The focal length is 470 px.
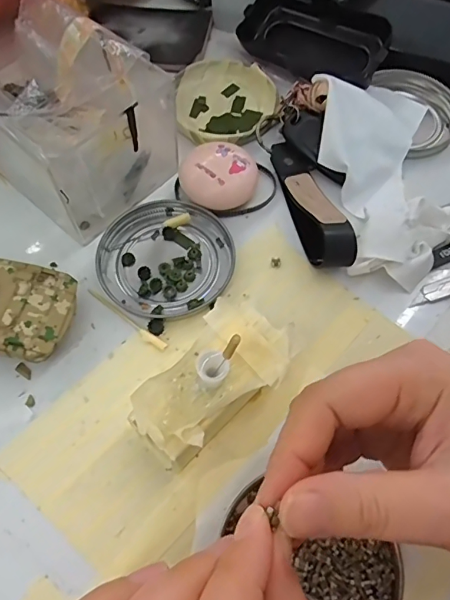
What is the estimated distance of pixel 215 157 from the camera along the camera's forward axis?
29.3cm

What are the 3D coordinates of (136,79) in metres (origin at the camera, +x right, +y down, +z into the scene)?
(-0.053, -0.133, 0.285)

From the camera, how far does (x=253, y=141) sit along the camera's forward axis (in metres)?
0.32

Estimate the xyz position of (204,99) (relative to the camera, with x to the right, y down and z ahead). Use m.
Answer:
(-0.015, -0.147, 0.347)

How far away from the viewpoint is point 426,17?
371mm

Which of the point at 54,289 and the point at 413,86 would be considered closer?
the point at 54,289

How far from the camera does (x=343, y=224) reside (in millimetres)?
270

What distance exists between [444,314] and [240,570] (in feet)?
0.65

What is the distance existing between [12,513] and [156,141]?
0.23 meters

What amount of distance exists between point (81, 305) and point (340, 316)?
149 mm

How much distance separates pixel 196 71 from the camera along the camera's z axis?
35.5 cm

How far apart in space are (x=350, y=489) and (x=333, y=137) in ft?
0.74

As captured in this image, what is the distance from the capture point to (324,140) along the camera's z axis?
11.94 inches

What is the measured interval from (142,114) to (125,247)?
0.282 ft

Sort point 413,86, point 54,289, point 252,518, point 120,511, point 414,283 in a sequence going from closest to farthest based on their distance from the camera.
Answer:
point 252,518, point 120,511, point 54,289, point 414,283, point 413,86

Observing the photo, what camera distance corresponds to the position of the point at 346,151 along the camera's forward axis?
29.8 centimetres

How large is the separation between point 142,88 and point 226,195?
0.08m

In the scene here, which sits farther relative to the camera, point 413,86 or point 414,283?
point 413,86

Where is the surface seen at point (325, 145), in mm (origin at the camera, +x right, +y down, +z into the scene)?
(64, -99, 302)

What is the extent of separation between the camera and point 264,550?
0.451ft

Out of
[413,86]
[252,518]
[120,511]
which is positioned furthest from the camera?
[413,86]

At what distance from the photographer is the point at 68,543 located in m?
0.22

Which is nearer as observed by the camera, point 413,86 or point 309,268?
point 309,268
